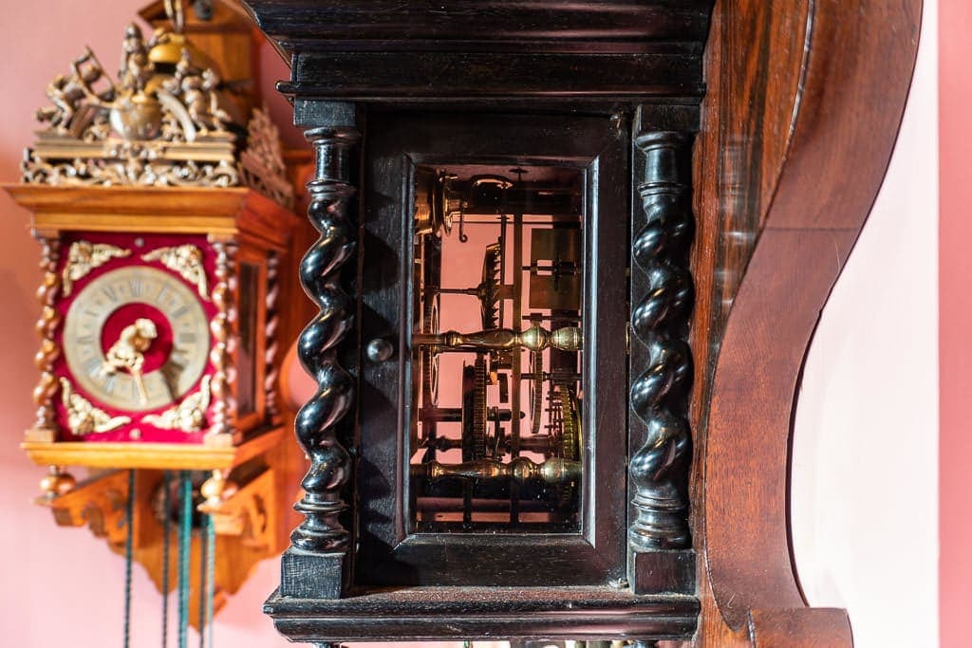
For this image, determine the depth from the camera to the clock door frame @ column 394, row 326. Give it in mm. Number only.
448
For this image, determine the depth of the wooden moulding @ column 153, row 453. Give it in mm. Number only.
754
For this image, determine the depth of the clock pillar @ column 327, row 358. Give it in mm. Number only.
439
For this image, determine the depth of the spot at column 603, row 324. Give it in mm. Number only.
449
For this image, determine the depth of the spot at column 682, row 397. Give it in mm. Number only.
442
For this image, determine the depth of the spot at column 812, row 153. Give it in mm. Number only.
381
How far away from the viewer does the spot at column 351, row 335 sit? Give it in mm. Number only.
444
